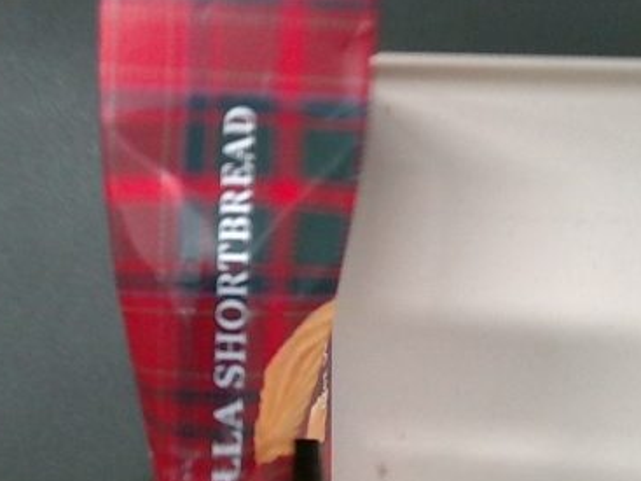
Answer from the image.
Distance of the box at [241, 259] from the lens? No need to be exact. Use a full sentence. The box at [241, 259] lies at roughly 4 inches from the camera.
From the camera's point of view, which is nearer: point [374, 329] or point [236, 203]? Use a full sentence. Between point [236, 203] and point [374, 329], the nearer to the camera turns out to be point [236, 203].
how far apart point [505, 48] and the box at [241, 259]
No need to be exact. Use a full sentence. The distance from point [505, 48] to the box at [241, 259] is 6 inches.
Answer this for the image: point [219, 158] closer to the camera than point [514, 35]? Yes.
Of point [505, 48] and point [175, 453], which sits deeper in the scene? Use a full sentence. Of point [505, 48] and point [175, 453], the more remote from the camera is point [505, 48].
I want to know how far point [175, 453] is from point [82, 278]. No need to be exact. Use a full sentence. The direct distance between point [175, 453] and point [82, 278] works out to 5 inches.
i need the depth for point [82, 278]
No need to be exact. Use a full sentence. The distance between the lens and point [82, 278] is 8 inches.
